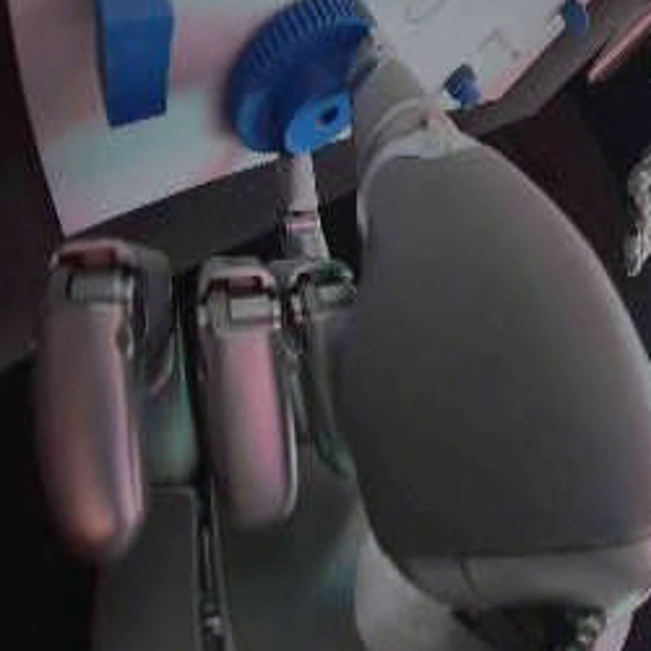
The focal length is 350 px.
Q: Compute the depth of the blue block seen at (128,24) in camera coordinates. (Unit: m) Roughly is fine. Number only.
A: 0.04
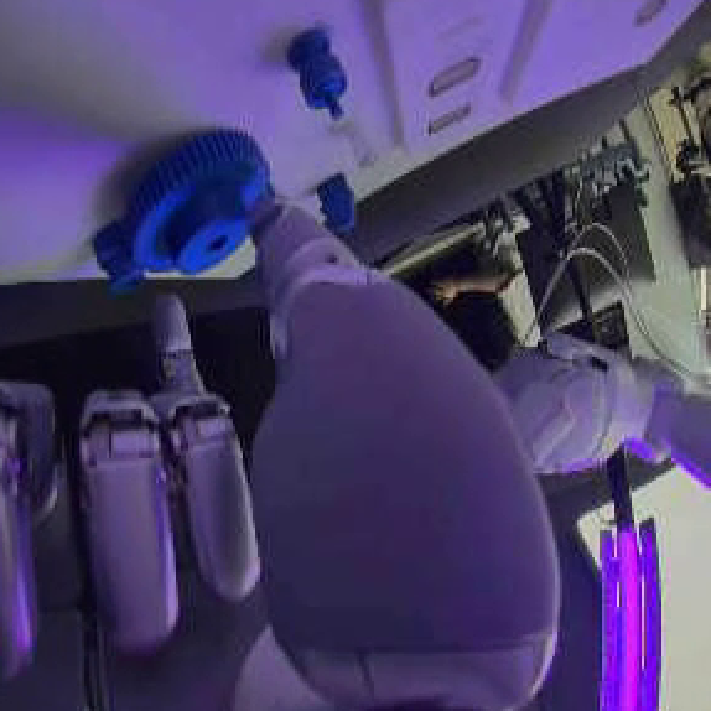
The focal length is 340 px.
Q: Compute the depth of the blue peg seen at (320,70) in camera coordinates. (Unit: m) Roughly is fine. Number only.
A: 0.08
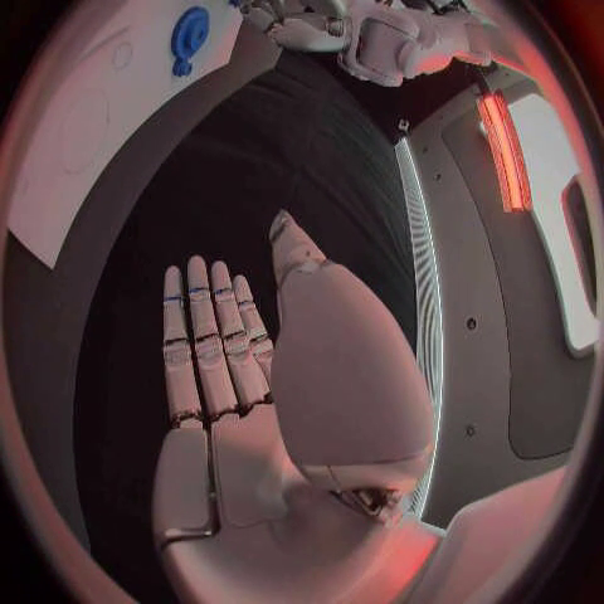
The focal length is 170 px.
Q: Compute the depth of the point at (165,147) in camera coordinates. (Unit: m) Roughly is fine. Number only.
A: 0.19
